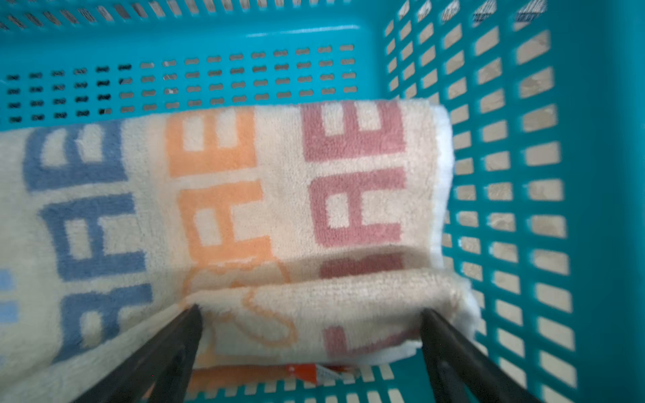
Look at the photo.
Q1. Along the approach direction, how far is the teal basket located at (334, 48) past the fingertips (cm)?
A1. 13.0

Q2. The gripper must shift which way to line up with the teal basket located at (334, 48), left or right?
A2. right

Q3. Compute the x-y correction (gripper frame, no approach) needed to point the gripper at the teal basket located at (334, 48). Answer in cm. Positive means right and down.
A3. (1.9, -10.4)

